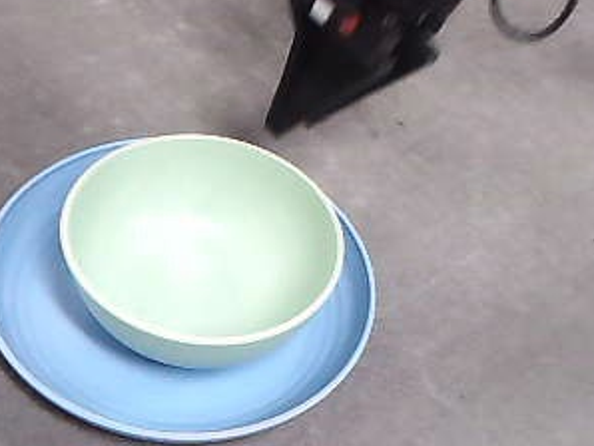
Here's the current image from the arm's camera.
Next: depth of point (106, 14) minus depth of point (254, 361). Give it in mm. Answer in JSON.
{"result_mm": 194}

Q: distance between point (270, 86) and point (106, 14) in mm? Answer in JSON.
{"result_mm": 129}

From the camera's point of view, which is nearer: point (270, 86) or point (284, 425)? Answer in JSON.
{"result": "point (284, 425)"}

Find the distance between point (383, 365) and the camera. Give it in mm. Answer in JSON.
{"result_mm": 472}

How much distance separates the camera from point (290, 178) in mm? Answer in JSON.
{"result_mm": 480}

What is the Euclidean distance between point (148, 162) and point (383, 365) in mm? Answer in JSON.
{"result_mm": 162}

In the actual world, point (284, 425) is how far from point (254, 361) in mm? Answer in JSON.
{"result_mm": 36}

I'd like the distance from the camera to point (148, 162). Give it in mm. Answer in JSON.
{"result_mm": 471}

